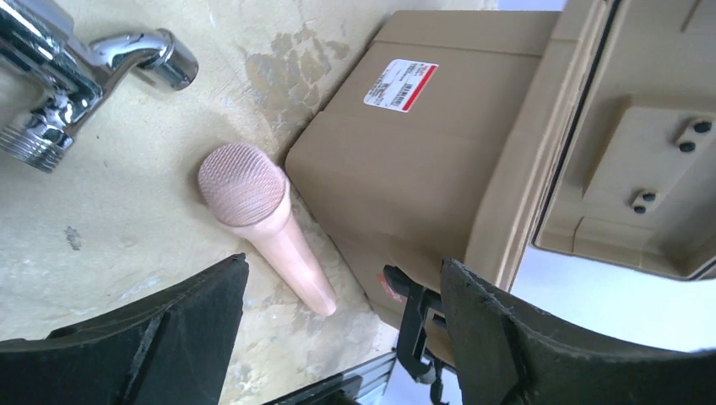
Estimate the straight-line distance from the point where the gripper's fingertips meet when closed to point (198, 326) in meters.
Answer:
0.061

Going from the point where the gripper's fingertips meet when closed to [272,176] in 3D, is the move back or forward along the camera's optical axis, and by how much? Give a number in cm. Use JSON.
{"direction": "forward", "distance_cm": 6.1}

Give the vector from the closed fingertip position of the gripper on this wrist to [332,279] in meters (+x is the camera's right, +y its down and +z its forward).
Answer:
(-0.028, 0.060, 0.264)

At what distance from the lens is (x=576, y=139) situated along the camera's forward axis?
0.425 m

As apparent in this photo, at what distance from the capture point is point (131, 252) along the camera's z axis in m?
0.193

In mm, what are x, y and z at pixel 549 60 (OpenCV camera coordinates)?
(120, -94, 233)

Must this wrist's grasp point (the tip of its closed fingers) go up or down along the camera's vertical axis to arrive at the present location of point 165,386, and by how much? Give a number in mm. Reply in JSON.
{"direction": "down", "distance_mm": 18}

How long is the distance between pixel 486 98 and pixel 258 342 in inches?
10.81

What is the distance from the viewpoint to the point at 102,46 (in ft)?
0.456

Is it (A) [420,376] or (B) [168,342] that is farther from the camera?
(A) [420,376]

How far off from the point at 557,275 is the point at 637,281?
0.420 feet

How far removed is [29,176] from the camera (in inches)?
5.73

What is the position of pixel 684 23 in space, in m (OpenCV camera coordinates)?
(0.268, -0.153, 0.301)

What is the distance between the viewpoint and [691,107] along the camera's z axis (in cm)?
34.2

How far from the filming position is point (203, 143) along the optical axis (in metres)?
0.211

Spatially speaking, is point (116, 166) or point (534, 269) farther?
point (534, 269)

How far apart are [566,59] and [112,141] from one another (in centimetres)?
26.2

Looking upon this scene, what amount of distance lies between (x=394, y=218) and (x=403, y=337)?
7.8cm

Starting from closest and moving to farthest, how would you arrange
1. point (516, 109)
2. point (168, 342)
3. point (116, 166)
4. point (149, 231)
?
point (168, 342), point (116, 166), point (149, 231), point (516, 109)

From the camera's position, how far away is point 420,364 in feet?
0.766

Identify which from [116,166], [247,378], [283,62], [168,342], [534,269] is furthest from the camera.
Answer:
[534,269]

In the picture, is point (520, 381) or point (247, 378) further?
point (247, 378)

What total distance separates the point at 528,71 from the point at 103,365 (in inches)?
10.35

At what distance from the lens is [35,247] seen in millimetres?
154

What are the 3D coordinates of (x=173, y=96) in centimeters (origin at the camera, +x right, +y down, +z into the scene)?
(-9.9, -5.7, 18.8)

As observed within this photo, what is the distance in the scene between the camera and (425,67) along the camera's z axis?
11.01 inches

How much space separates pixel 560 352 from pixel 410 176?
0.166m
